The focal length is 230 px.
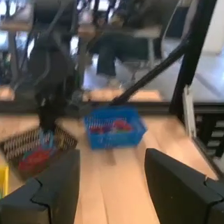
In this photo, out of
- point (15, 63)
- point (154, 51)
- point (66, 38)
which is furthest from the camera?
point (154, 51)

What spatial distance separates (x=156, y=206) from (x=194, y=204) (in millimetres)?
30

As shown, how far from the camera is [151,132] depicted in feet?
2.197

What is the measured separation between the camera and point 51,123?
49.4 cm

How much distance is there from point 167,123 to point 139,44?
1613mm

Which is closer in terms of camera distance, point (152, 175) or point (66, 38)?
point (152, 175)

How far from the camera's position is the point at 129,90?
0.701m

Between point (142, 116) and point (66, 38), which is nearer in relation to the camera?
point (66, 38)

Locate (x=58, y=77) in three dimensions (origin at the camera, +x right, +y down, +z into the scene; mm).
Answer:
(-88, -57, 365)

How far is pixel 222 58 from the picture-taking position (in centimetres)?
432.2

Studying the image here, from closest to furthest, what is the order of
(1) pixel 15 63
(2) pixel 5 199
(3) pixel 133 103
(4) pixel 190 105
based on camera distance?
1. (2) pixel 5 199
2. (4) pixel 190 105
3. (3) pixel 133 103
4. (1) pixel 15 63

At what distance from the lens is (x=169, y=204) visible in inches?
3.20

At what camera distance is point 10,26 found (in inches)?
67.13

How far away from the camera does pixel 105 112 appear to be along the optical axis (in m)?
0.645

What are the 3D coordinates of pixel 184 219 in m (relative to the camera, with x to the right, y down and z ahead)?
(0.023, 0.034, 0.071)

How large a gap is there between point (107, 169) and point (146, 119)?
0.868ft

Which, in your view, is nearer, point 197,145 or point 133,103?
point 197,145

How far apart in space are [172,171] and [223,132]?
81.8 cm

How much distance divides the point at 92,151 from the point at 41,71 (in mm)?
276

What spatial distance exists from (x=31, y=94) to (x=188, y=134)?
47.5cm

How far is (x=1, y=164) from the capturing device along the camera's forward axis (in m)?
0.495

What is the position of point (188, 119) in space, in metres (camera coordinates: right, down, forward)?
(0.227, 0.023, 0.690)

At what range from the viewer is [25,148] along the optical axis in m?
0.521
